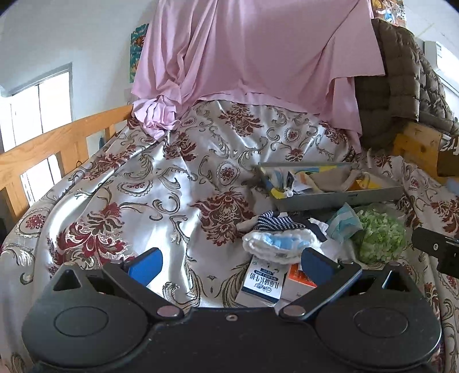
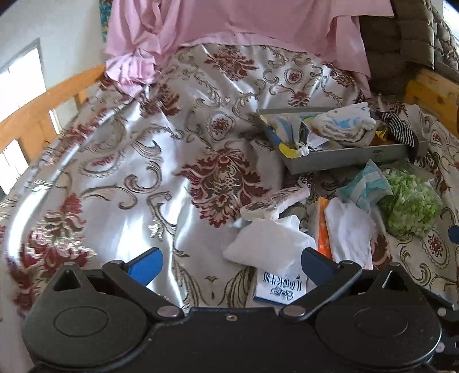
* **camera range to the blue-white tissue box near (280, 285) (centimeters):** 19.4
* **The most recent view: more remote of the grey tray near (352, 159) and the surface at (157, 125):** surface at (157, 125)
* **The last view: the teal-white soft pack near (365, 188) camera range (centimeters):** 28.9
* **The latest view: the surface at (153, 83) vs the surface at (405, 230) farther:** surface at (153, 83)
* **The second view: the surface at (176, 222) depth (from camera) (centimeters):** 24.6
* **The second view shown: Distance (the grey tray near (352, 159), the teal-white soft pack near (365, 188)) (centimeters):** 5.5
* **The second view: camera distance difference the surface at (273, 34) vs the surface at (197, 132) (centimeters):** 28.4
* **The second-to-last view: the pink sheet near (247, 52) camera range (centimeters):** 90.9
